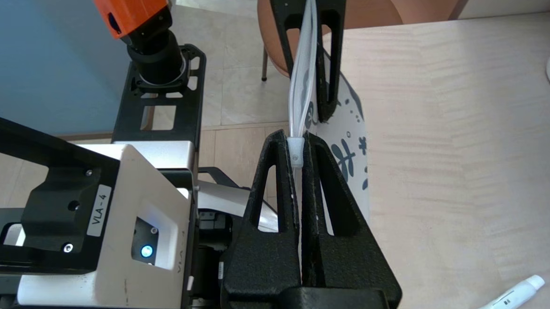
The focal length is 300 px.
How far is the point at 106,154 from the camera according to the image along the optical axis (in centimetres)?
25.9

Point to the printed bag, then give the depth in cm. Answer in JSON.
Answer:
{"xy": [347, 136], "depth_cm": 18.9}

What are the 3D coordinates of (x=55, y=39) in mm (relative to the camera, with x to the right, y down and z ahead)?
(-592, -311, 791)

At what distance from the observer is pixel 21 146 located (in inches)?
8.17

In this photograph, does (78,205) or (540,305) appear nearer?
(78,205)

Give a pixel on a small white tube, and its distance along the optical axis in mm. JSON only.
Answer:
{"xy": [507, 302], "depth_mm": 255}

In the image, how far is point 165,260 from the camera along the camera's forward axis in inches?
16.29

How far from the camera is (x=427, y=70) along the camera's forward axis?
0.372m

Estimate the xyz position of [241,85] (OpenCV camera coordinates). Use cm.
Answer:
(-15.5, -31.7, 139.4)

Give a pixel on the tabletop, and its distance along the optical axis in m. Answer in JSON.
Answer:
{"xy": [459, 168], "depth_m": 0.317}

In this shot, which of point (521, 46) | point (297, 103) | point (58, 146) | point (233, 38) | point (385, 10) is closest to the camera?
point (297, 103)

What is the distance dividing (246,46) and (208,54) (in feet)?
0.627

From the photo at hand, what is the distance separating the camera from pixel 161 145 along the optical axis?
0.520 metres

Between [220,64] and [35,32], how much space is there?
2.623 feet

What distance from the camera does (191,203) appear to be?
1.648ft

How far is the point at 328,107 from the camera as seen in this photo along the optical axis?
7.01 inches

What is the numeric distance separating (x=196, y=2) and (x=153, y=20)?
143.1 centimetres

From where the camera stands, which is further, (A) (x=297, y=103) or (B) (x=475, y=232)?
(B) (x=475, y=232)

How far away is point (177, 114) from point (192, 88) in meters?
0.069

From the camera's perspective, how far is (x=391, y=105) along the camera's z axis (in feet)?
1.161
